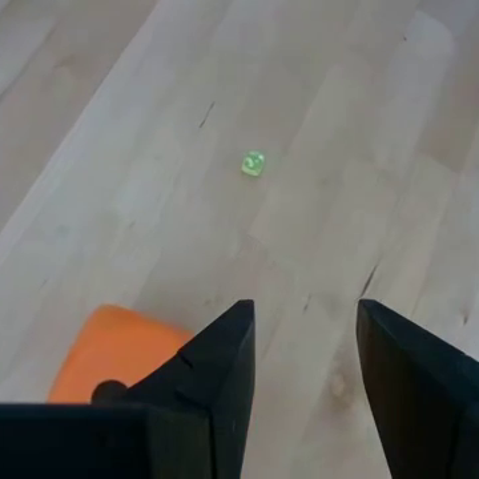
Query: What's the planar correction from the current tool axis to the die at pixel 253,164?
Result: left 1.7 centimeters / up 0.3 centimeters
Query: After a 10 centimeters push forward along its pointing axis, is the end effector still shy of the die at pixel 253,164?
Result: yes
